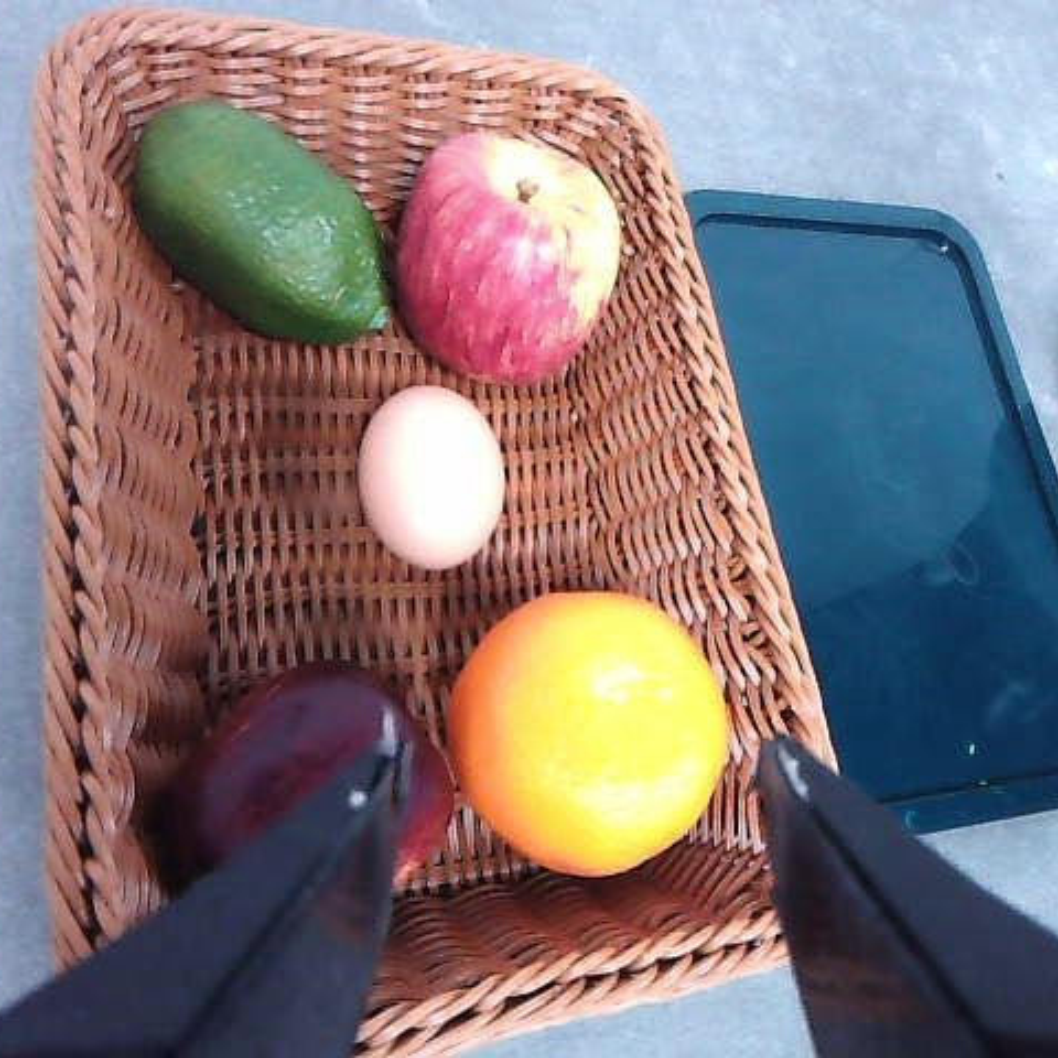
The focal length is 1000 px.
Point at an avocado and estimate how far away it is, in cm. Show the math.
Location: (261, 221)
Edges: (210, 297), (317, 157)
Span in pixels = sqrt((317 - 210)^2 + (297 - 157)^2) = 176 px
Actual span ≈ 5.4 cm
Depth = focal length * actual span / span in pixels = 1000 * 5.4 / 176 = 30.7 cm
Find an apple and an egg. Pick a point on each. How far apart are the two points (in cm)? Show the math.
Apple: pixel (505, 256), depth ≈ 29.5 cm
Egg: pixel (430, 474), depth ≈ 29.3 cm
Offset across the image ≈ 6.8 cm
Depth offset = 29.5 - 29.3 = 0.2 cm
Distance = sqrt(offset across the image^2 + depth offset^2) = sqrt(6.8^2 + 0.2^2) = 6.8 cm
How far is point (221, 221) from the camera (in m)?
0.290
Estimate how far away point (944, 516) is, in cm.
41.4
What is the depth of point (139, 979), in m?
0.076
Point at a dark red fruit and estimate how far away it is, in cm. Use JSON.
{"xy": [292, 752], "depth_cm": 23.1}
